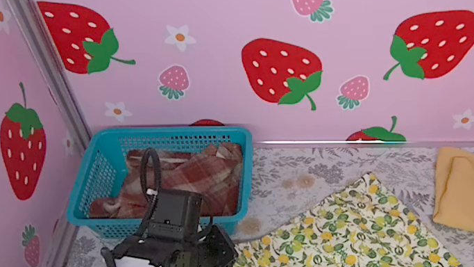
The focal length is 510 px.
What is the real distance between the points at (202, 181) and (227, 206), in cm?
7.9
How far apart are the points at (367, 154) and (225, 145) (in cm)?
34.5
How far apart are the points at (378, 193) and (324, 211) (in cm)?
13.4
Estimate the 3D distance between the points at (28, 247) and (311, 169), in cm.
62.2
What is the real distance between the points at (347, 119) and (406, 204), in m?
0.251
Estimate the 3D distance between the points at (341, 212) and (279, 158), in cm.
22.6
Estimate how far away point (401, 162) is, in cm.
121.6
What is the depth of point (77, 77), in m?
1.118
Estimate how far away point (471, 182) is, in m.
1.143
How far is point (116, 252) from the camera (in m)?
0.615
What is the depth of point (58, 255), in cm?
109.9
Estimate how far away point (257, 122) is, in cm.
121.7
